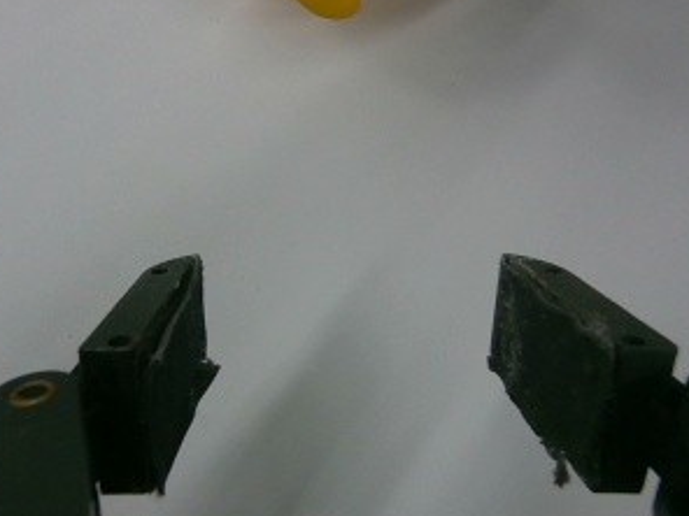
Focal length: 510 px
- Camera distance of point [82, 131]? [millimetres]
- The camera is 198 millimetres from point [82, 131].
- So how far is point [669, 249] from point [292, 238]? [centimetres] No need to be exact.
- Roughly 14 centimetres.
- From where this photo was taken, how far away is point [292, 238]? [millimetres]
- Around 182 millimetres.
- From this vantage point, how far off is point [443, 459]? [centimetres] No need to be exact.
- 15 centimetres, roughly.
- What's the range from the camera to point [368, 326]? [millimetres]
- Around 168 millimetres.
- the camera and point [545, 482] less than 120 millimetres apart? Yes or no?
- no
